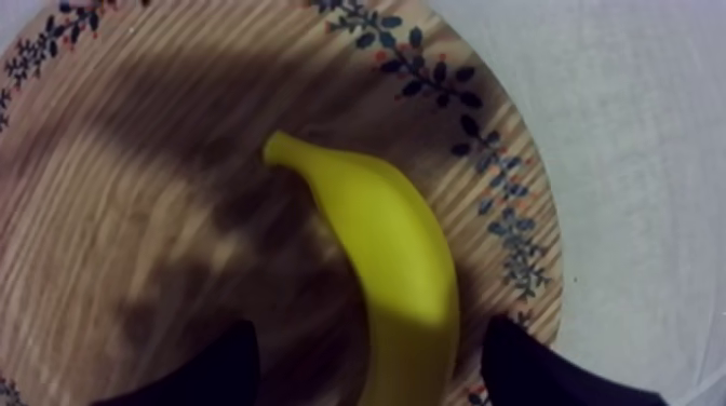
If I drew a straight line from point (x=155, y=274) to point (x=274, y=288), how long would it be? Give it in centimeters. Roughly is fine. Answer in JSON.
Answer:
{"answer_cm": 6}
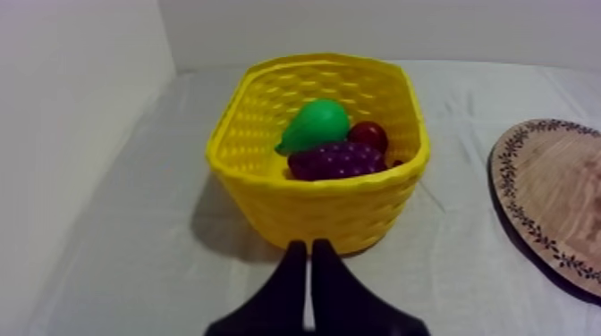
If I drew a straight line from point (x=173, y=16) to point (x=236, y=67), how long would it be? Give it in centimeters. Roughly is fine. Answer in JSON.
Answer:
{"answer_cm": 17}
